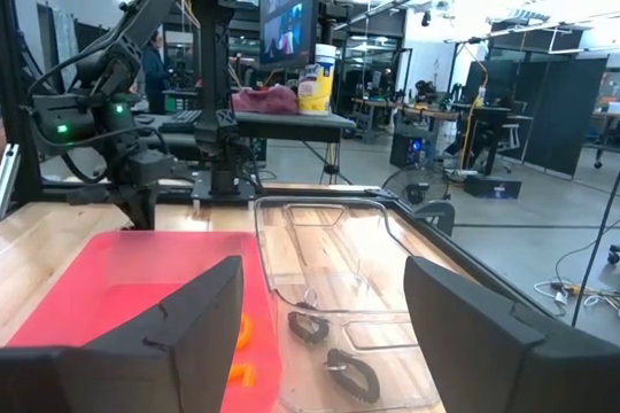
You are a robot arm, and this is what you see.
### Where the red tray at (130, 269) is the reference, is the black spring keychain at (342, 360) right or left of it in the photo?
right

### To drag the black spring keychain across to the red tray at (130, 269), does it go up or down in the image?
up

